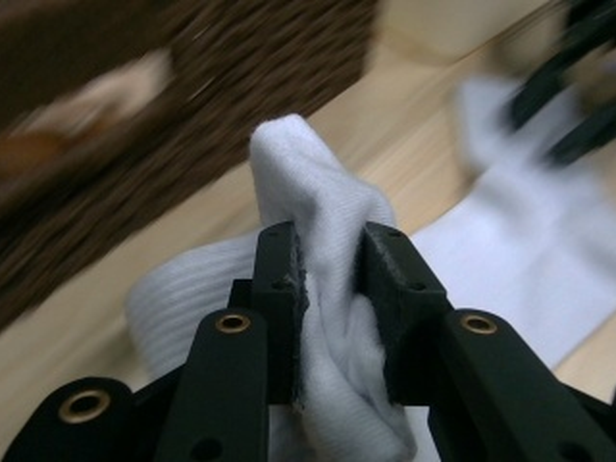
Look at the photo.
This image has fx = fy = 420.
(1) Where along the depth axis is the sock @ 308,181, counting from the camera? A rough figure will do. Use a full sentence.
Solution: From the lens, the sock @ 308,181 is about 11cm away.
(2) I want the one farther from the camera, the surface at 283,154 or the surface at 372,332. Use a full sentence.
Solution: Between the surface at 372,332 and the surface at 283,154, the one that lies farther from the camera is the surface at 283,154.
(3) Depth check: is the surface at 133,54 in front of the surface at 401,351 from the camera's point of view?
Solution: No
